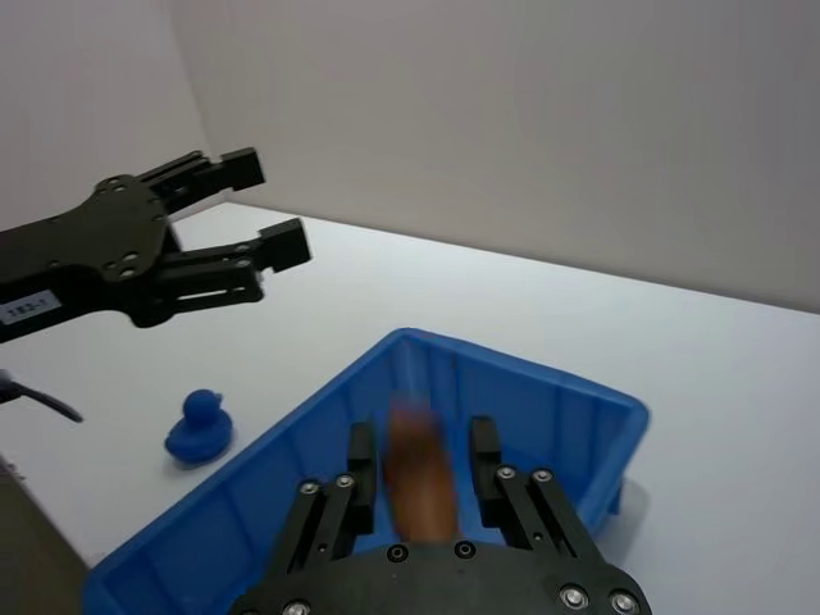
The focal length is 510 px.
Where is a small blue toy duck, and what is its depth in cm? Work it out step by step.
Position in the image: (199, 428)
Edges: (186, 465), (221, 395)
Size in the image = sqrt((221 - 186)**2 + (465 - 395)**2) = 78 px
Physical size ~ 5.7 cm
Distance = focal length * physical size / size in the image = 510 * 5.7 / 78 = 37.3 cm
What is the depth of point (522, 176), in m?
0.561
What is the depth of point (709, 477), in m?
0.315
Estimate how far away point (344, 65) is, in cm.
63.3
